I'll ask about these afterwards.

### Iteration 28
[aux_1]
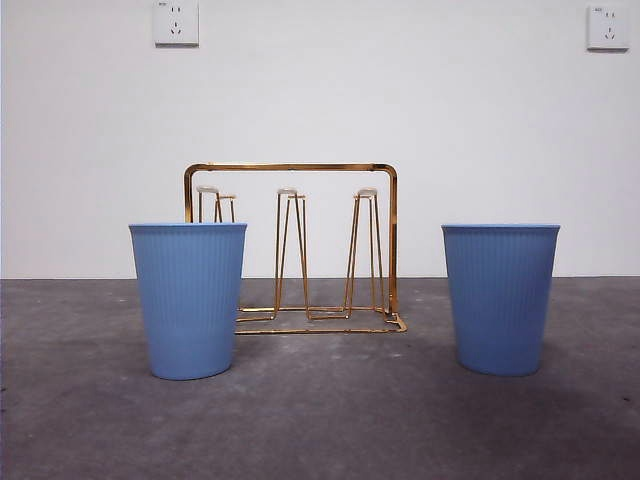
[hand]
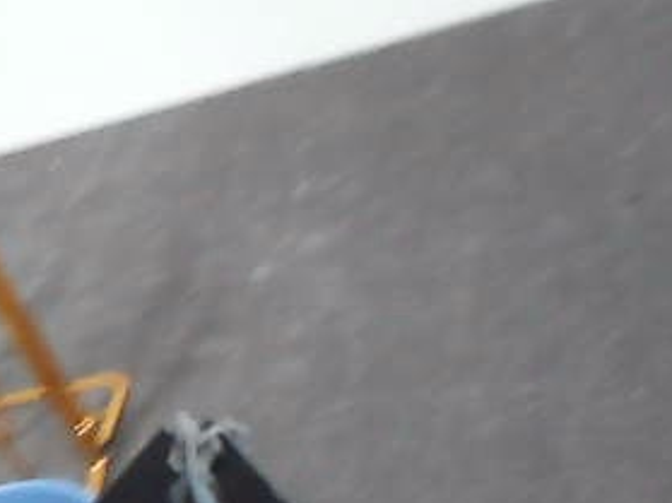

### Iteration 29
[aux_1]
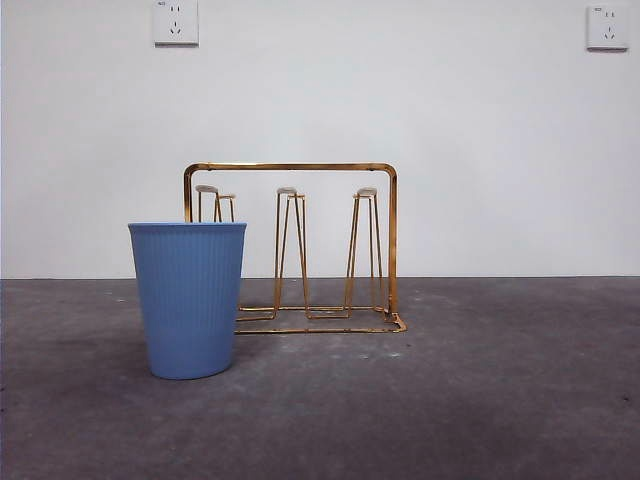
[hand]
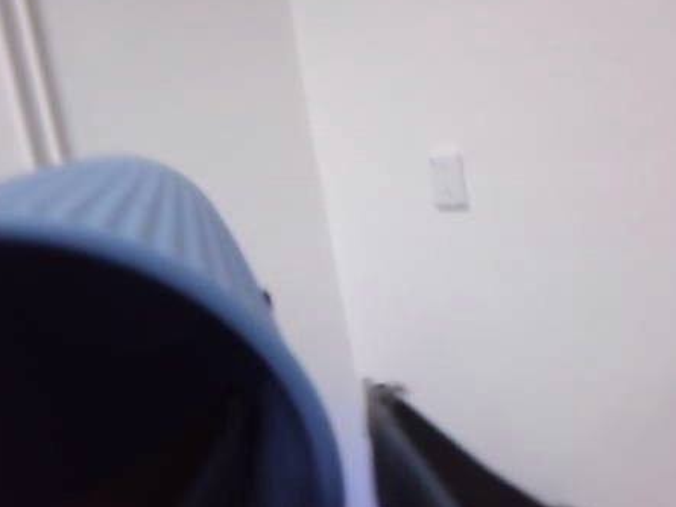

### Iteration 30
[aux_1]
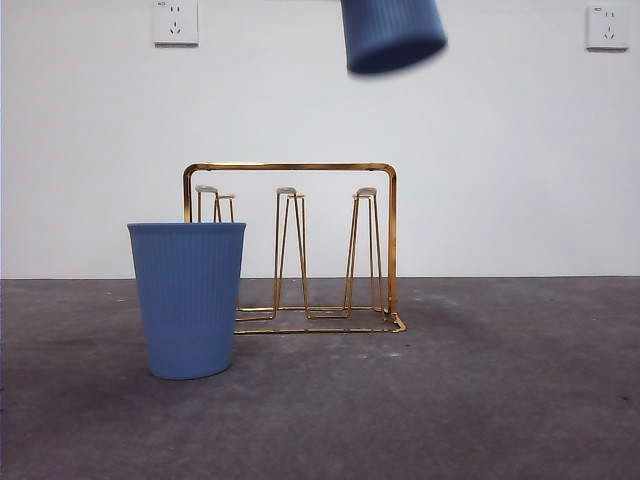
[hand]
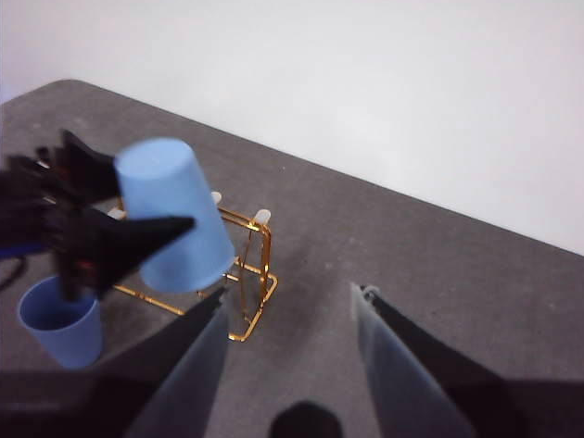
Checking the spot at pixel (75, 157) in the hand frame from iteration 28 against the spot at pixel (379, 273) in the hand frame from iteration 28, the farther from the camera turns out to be the spot at pixel (75, 157) in the hand frame from iteration 28.
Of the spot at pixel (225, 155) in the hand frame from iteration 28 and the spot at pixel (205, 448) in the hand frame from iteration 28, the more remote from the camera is the spot at pixel (225, 155) in the hand frame from iteration 28.
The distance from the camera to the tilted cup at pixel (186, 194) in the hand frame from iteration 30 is 33.5 cm.
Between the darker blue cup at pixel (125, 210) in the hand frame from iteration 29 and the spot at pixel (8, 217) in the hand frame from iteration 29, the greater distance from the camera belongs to the darker blue cup at pixel (125, 210) in the hand frame from iteration 29.
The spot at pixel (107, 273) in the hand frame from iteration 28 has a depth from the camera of 62.0 cm.
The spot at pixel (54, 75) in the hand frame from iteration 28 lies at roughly 81.5 cm from the camera.
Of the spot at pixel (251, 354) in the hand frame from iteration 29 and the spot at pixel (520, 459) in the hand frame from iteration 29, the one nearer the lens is the spot at pixel (251, 354) in the hand frame from iteration 29.
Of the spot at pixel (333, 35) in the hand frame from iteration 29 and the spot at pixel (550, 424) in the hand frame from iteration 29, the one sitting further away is the spot at pixel (333, 35) in the hand frame from iteration 29.
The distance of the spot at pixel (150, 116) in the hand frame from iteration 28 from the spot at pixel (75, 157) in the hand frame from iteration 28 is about 6.5 cm.
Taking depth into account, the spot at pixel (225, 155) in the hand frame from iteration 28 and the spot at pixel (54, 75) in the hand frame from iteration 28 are 19.5 cm apart.
